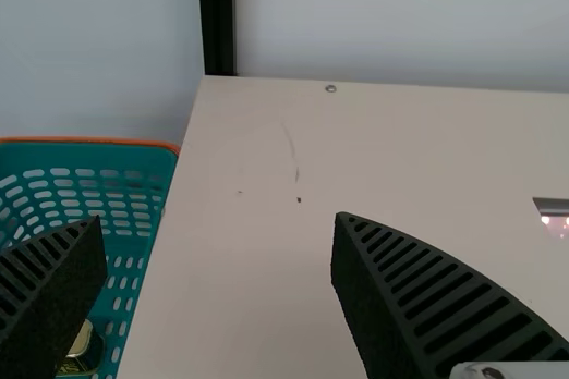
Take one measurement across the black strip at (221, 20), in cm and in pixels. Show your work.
Physical size ~ 3.8 cm
Opposite edges: (201, 21), (233, 20)
Apparent size = sqrt((233 - 201)**2 + (21 - 20)**2) = 32 px
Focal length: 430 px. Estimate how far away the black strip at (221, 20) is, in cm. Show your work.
Distance from the camera = focal length * physical size / apparent size = 430 * 3.8 / 32 = 51.1 cm
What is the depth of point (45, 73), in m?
0.611
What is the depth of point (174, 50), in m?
0.572
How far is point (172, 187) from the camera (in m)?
0.424
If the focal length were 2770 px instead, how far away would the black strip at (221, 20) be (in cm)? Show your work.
Distance from the camera = focal length * physical size / apparent size = 2770 * 3.8 / 32 = 328.9 cm
